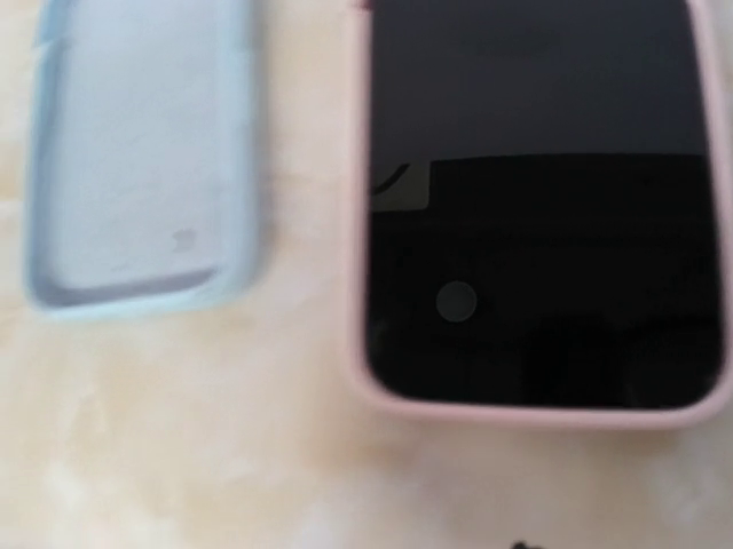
(1) Checking: how far is the spot at (422, 498) from my camera right now?
Solution: approx. 0.12 m
(2) Please compute the straight-line distance between the spot at (148, 381) and the spot at (4, 508).
Solution: approx. 0.07 m
(3) Does the spot at (168, 380) fall at a range of less than 0.4 m from the camera?
Solution: yes
(4) In this picture, how far from the camera is the spot at (356, 317)?
Solution: approx. 0.12 m
(5) 0.2 m — is the spot at (552, 522) closer than that to the camera?
Solution: yes
(6) Is the spot at (608, 205) more in the foreground than the spot at (148, 381)?
Solution: yes
(7) I'd like to know the distance between the spot at (608, 205) and the spot at (168, 380).
Solution: approx. 0.11 m
(8) Report the depth value at the spot at (4, 508).
Solution: approx. 0.16 m
